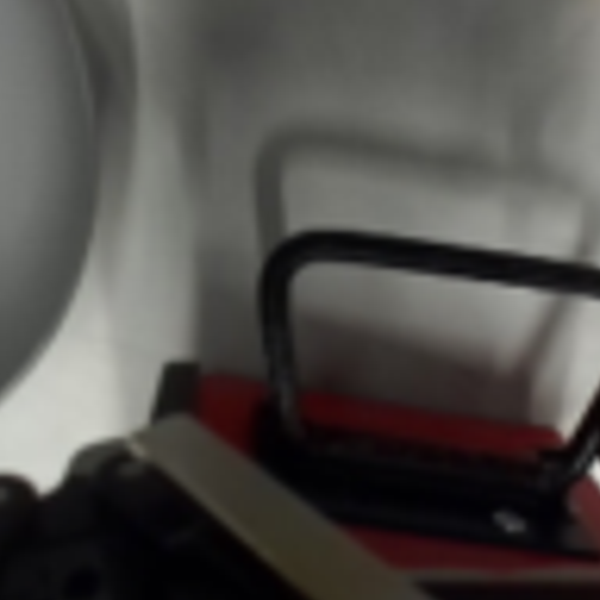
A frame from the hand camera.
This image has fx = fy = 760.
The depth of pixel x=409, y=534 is 20 cm.
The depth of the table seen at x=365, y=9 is 21 cm.
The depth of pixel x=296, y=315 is 24 cm.
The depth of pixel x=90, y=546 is 10 cm.
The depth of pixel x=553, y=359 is 25 cm.
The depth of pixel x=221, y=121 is 22 cm.
